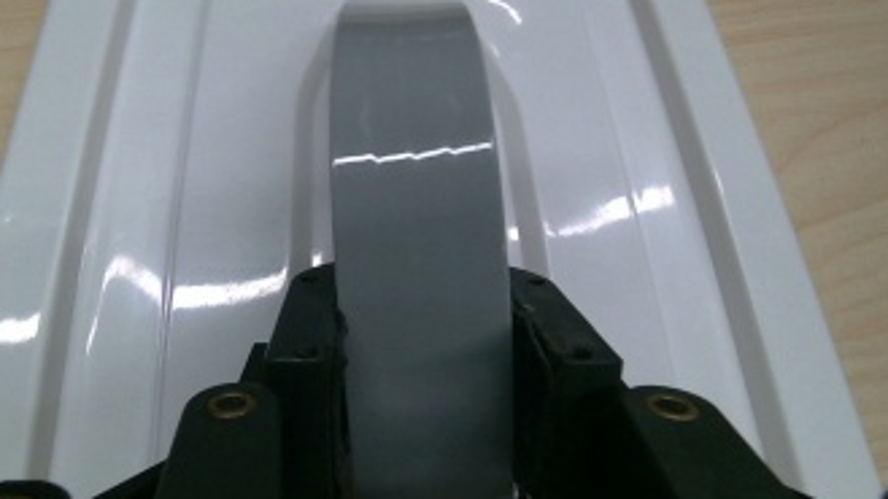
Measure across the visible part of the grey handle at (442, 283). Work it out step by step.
Physical size ≈ 2.4 cm
Edges: (334, 288), (507, 281)
Size in pixels = √((507 - 334)² + (288 - 281)²) = 173 px
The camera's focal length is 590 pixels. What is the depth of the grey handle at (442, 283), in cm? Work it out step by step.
Distance = focal length × physical size / size in pixels = 590 × 2.4 / 173 = 8.2 cm
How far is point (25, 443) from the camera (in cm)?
10.5
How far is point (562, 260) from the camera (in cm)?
13.6
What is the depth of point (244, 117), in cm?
14.3
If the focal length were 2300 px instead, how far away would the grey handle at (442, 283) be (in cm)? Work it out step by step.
Distance = focal length × physical size / size in pixels = 2300 × 2.4 / 173 = 31.9 cm
